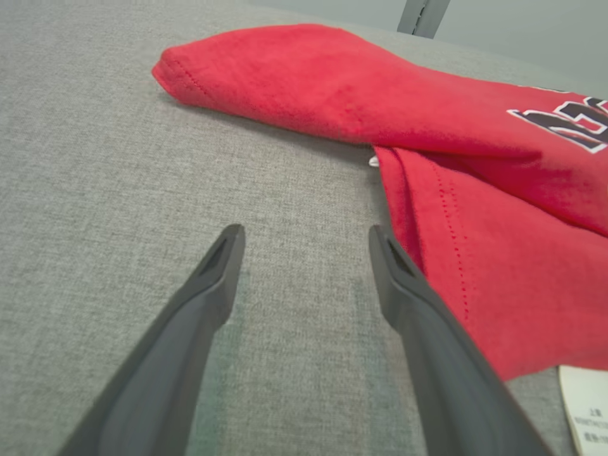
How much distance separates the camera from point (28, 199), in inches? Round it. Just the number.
5
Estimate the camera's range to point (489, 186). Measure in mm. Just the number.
138
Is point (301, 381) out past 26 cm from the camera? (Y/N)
N
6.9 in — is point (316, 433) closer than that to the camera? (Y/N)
Y
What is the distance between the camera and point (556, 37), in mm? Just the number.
556
